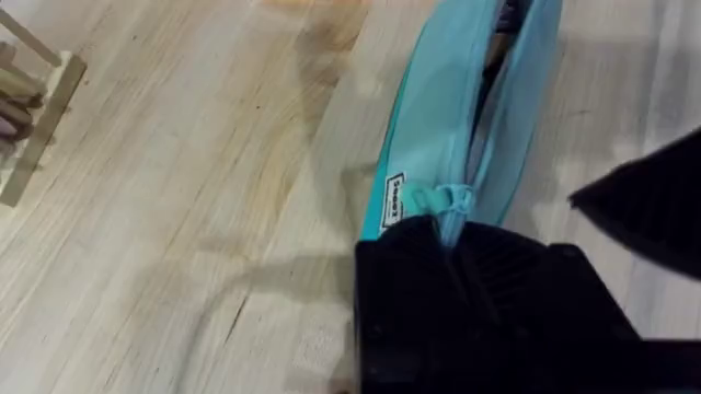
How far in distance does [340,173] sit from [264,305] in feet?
0.343

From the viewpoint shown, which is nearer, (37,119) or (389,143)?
(389,143)

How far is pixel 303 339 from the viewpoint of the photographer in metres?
0.252

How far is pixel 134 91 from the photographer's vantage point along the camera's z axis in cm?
32.0

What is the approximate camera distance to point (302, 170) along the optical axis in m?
0.290

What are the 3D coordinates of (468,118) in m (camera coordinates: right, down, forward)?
(0.058, -0.040, 0.192)

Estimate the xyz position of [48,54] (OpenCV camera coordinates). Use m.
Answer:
(-0.225, -0.111, 0.300)

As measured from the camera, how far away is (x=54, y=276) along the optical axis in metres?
0.273

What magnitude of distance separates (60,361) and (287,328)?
0.146 meters

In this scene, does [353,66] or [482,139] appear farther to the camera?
[353,66]

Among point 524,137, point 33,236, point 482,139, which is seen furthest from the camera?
point 33,236

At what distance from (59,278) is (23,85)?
0.456ft

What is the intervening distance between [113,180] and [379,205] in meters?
0.204

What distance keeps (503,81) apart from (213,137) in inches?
8.17

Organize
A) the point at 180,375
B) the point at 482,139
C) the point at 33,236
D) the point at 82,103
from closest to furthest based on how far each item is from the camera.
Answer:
the point at 482,139 < the point at 180,375 < the point at 33,236 < the point at 82,103

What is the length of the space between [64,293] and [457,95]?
0.919ft

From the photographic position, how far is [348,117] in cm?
30.2

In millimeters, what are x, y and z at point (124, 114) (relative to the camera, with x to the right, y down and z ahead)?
(-175, -68, 313)

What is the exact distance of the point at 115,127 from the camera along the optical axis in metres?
0.309

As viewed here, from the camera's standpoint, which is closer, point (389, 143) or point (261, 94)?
point (389, 143)

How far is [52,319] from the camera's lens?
26.4 centimetres

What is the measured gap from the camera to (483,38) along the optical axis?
20.1cm

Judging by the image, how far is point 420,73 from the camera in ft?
0.754
